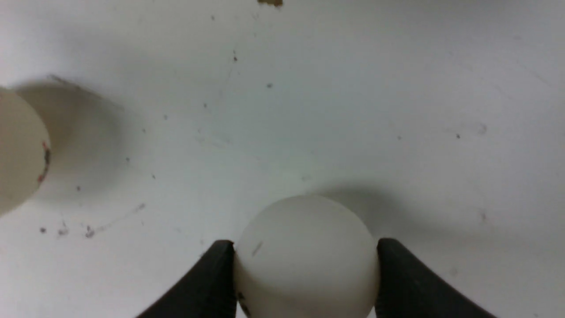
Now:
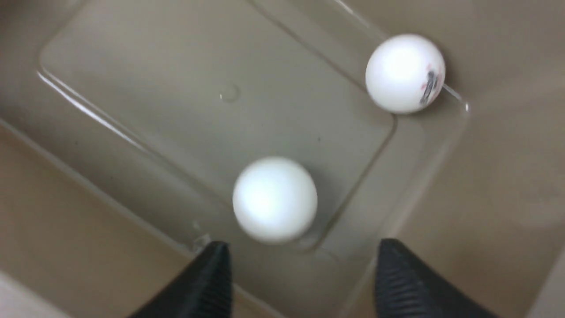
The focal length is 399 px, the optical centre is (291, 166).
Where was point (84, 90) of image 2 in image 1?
out of view
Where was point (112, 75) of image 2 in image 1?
out of view
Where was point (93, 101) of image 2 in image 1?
out of view
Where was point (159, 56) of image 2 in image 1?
out of view
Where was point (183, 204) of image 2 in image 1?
out of view
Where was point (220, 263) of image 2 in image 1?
on the gripper
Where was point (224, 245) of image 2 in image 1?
on the gripper
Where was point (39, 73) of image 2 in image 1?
out of view
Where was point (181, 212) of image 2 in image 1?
out of view
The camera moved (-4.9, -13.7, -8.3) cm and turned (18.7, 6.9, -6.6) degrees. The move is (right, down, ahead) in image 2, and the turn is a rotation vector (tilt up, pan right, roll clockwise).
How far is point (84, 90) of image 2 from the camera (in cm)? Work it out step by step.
In image 1: out of view, so can't triangulate
Depth by eye ≈ 20.5 cm
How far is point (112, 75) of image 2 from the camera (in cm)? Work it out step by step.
In image 1: out of view, so can't triangulate
Depth by eye ≈ 20.9 cm
